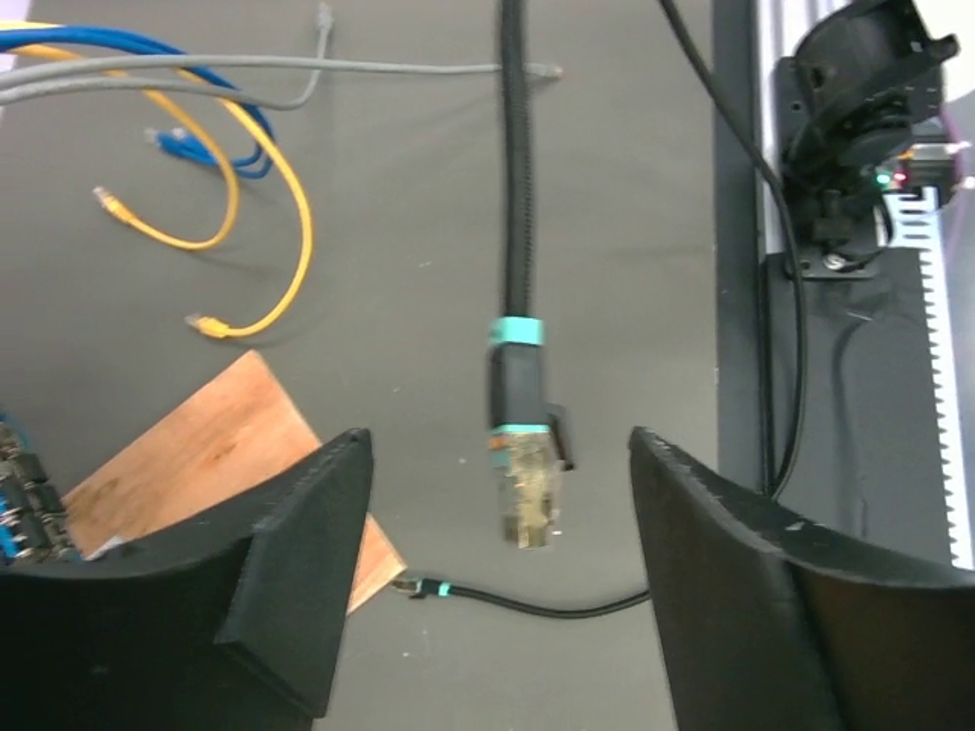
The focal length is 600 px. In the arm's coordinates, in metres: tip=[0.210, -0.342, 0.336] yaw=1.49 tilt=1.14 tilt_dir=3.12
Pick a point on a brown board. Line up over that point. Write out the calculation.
Brown board: at (197, 457)
Spot straight below the gripper: (563, 500)
Gap right in the picture: about -0.294 m
Gap up in the picture: about 0.034 m
Picture right, in the arm's axes = (cos(yaw), sin(yaw)) = (cos(1.49), sin(1.49)) = (0.081, 0.997)
Picture up, in the arm's axes = (-sin(yaw), cos(yaw)) = (-0.997, 0.081)
Move = gap right * picture right + gap up * picture up = -0.294 * (0.081, 0.997) + 0.034 * (-0.997, 0.081) = (-0.058, -0.290) m
New position = tip + move = (0.210, -0.342) + (-0.058, -0.290) = (0.152, -0.632) m
Length of the move = sqrt((-0.058)^2 + (-0.290)^2) = 0.296 m
Lined up already (within 0.02 m)? 0.296 >= 0.02, so no
